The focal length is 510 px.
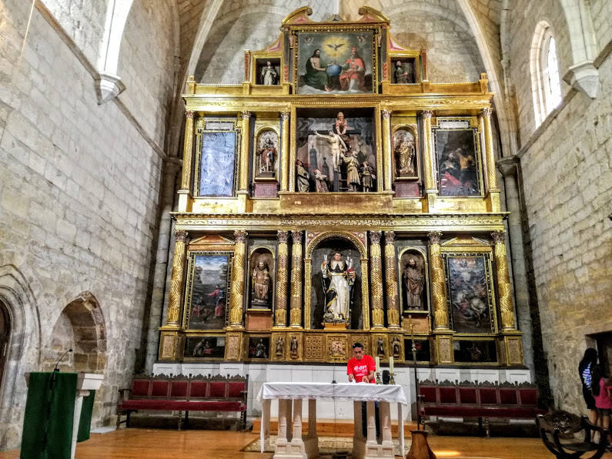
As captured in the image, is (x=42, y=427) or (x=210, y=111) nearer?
(x=42, y=427)

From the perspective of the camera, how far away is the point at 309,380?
38.3ft

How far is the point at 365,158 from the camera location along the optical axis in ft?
46.4

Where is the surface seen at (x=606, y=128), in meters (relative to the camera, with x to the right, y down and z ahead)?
(5.39, -1.80, 9.09)

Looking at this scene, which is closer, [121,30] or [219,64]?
[121,30]

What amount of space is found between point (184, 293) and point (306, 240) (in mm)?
3354

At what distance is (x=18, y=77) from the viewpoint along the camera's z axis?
784 centimetres

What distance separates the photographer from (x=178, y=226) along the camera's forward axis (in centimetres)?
1306

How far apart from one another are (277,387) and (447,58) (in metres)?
12.6

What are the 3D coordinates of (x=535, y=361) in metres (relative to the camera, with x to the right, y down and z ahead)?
(5.72, 3.29, 12.62)

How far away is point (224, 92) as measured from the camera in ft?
46.7

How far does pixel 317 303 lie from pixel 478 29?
9.13 metres

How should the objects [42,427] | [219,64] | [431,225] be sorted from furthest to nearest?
[219,64], [431,225], [42,427]

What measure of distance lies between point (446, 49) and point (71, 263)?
12531 millimetres

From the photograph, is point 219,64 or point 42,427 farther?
point 219,64

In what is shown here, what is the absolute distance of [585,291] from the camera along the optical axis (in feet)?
32.2

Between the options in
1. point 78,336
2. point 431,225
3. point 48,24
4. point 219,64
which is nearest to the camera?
point 48,24

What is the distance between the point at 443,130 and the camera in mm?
13969

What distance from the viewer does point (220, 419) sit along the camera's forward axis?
10719 millimetres

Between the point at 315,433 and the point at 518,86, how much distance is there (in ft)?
37.0

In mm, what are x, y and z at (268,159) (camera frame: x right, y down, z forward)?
(-1033, -1907, 13859)

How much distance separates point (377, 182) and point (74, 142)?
7.37 m

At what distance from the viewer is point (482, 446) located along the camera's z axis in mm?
8406
